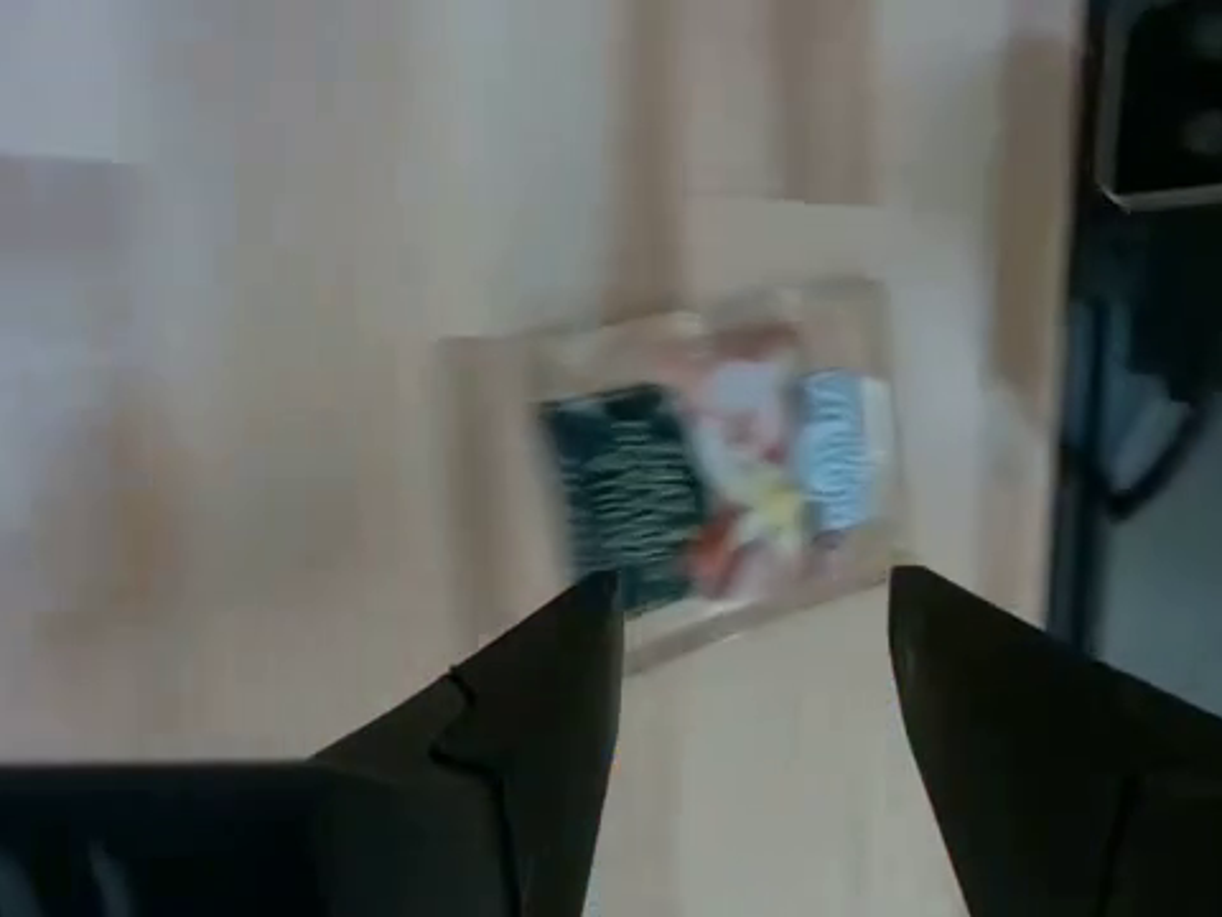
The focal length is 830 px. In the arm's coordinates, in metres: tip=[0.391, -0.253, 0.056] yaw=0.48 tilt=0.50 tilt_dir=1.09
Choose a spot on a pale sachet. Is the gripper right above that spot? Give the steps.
Pale sachet: at (714, 477)
Where the gripper would land: (624, 548)
Error right in the picture ≈ 0.018 m
Error up in the picture ≈ 0.013 m
Picture right, in the arm's axes = (cos(yaw), sin(yaw)) = (cos(0.48), sin(0.48)) = (0.887, 0.462)
Picture up, in the arm's axes = (-sin(yaw), cos(yaw)) = (-0.462, 0.887)
Move = error right * picture right + error up * picture up = 0.018 * (0.887, 0.462) + 0.013 * (-0.462, 0.887) = (0.010, 0.020) m
New position = tip + move = (0.391, -0.253) + (0.010, 0.020) = (0.401, -0.233) m
Length of the move = sqrt(0.010^2 + 0.020^2) = 0.022 m
Lined up (within 0.02 m)? 0.022 >= 0.02, so no
